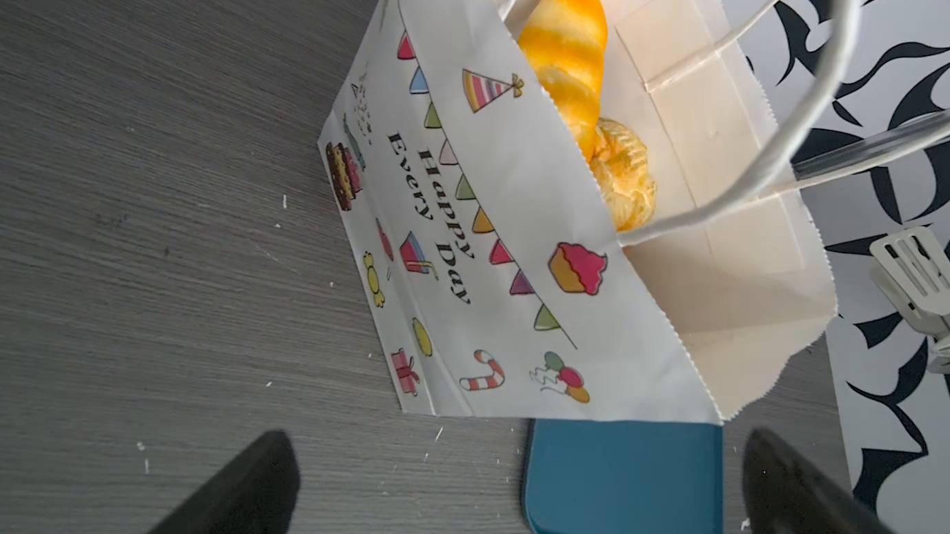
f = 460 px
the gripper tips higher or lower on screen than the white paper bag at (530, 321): lower
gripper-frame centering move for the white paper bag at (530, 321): right: 0.01 m, then down: 0.04 m
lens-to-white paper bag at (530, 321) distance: 0.19 m
